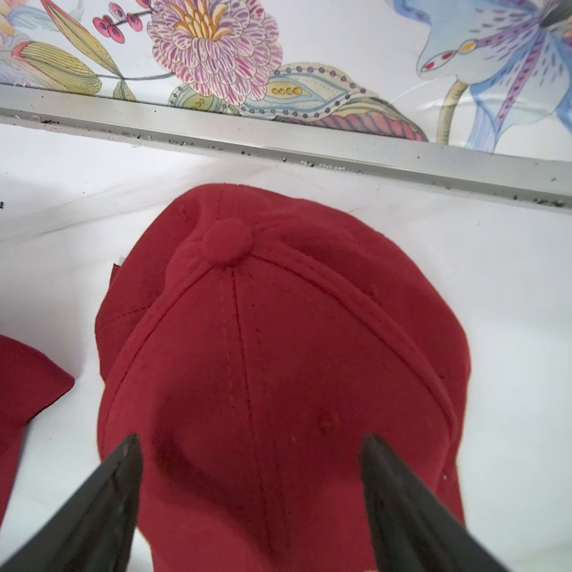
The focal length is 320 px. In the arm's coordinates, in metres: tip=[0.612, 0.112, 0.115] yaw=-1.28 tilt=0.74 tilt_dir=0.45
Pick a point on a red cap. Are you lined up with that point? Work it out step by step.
Red cap: pixel (281, 340)
Going straight down, the gripper lands at: (252, 456)
Offset right in the image ≈ 0.009 m
Offset up in the image ≈ 0.032 m
Image right, in the arm's axes = (cos(yaw), sin(yaw)) = (cos(-1.28), sin(-1.28)) = (0.287, -0.958)
Image up, in the arm's axes = (-sin(yaw), cos(yaw)) = (0.958, 0.287)
Move = offset right * image right + offset up * image up = 0.009 * (0.287, -0.958) + 0.032 * (0.958, 0.287) = (0.033, 0.001) m
New position = tip + move = (0.612, 0.112) + (0.033, 0.001) = (0.645, 0.113) m
Length of the move = sqrt(0.033^2 + 0.001^2) = 0.033 m
Lined up (within 0.02 m)? 0.033 >= 0.02, so no
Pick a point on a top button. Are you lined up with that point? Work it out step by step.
Top button: pixel (228, 239)
Going straight down, the gripper lands at: (252, 456)
Offset right in the image ≈ -0.006 m
Offset up in the image ≈ 0.060 m
Image right, in the arm's axes = (cos(yaw), sin(yaw)) = (cos(-1.28), sin(-1.28)) = (0.287, -0.958)
Image up, in the arm's axes = (-sin(yaw), cos(yaw)) = (0.958, 0.287)
Move = offset right * image right + offset up * image up = -0.006 * (0.287, -0.958) + 0.060 * (0.958, 0.287) = (0.056, 0.023) m
New position = tip + move = (0.612, 0.112) + (0.056, 0.023) = (0.668, 0.135) m
Length of the move = sqrt(0.056^2 + 0.023^2) = 0.061 m
Lined up (within 0.02 m)? 0.061 >= 0.02, so no
